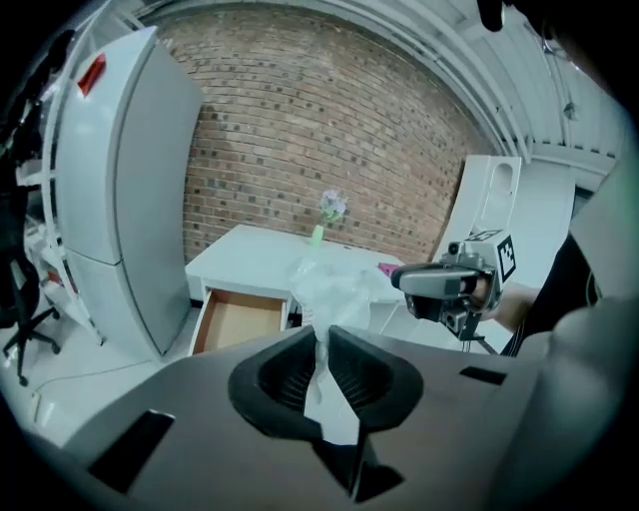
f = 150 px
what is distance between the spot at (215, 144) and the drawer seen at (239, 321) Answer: Roughly 1064 mm.
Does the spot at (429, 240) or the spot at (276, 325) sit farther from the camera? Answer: The spot at (429, 240).
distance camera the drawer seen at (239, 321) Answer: Roughly 576 mm.
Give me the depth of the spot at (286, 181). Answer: Roughly 925 mm.
